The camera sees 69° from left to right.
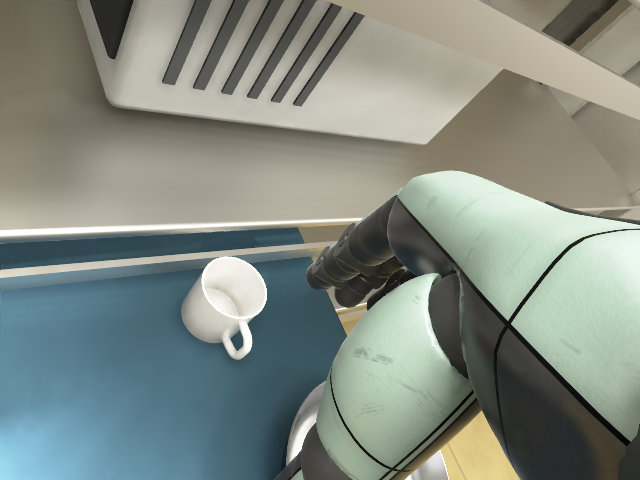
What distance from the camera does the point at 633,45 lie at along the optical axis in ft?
7.32

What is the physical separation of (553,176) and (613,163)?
55.75 inches

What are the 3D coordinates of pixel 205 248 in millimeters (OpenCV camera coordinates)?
(-175, 13, 708)

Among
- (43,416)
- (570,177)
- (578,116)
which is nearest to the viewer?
(43,416)

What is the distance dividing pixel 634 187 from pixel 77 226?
2.77m

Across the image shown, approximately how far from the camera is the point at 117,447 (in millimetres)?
499

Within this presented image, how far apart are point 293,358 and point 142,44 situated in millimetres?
455

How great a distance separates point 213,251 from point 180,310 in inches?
3.85

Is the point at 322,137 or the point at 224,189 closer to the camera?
the point at 224,189

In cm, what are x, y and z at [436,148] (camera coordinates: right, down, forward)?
(27.0, -21.2, 107.5)

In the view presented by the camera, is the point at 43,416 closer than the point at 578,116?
Yes

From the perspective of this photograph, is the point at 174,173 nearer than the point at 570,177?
Yes

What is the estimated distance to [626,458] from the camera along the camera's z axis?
0.170 feet

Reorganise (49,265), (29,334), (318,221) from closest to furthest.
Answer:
(29,334) → (49,265) → (318,221)

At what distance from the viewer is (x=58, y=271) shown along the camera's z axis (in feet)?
1.76

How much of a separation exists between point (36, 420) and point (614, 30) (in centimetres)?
248.2

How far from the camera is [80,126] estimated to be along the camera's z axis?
1.822 ft

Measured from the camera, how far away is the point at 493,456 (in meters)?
2.05

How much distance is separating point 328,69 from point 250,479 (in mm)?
548

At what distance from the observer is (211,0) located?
0.49 meters

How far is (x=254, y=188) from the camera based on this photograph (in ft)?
2.17

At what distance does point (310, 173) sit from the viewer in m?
0.76

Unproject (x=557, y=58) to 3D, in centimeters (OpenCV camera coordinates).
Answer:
(29.7, -22.7, 58.0)
